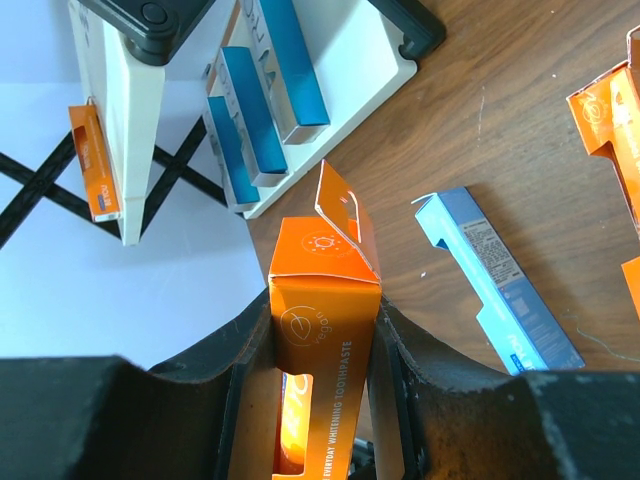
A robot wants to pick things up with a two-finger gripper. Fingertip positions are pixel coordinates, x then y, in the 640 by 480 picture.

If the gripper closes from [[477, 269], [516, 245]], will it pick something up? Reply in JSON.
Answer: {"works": true}

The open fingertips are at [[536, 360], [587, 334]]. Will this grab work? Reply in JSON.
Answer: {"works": false, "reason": "slips"}

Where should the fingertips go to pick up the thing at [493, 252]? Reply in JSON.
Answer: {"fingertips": [[445, 256], [504, 206]]}

